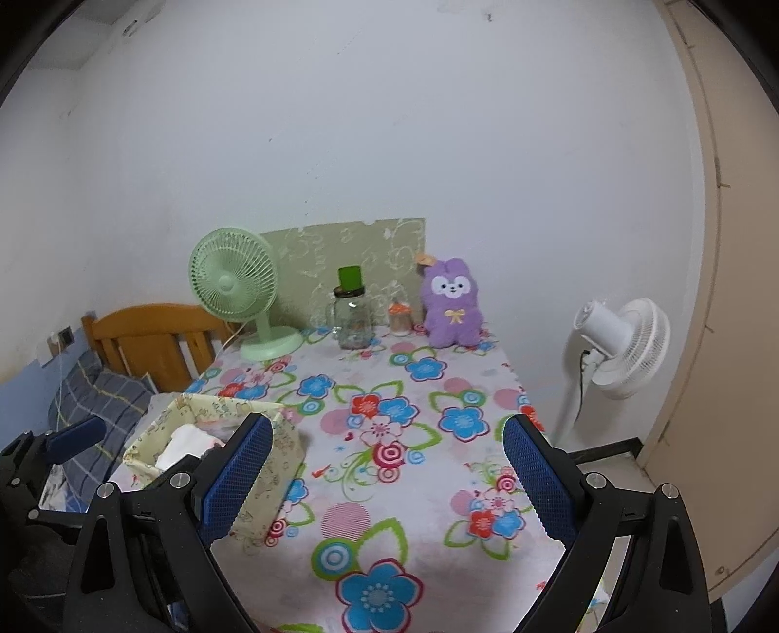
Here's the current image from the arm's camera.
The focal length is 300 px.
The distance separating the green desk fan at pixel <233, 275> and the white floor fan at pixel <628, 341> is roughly 94 centimetres.
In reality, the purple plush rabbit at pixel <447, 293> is 12 centimetres wide.
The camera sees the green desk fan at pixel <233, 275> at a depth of 55 centimetres.
